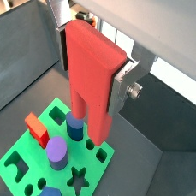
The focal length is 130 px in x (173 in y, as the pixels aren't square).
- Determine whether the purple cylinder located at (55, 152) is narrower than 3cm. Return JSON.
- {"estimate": false}
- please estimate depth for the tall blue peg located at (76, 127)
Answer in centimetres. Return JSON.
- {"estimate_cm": 34.9}
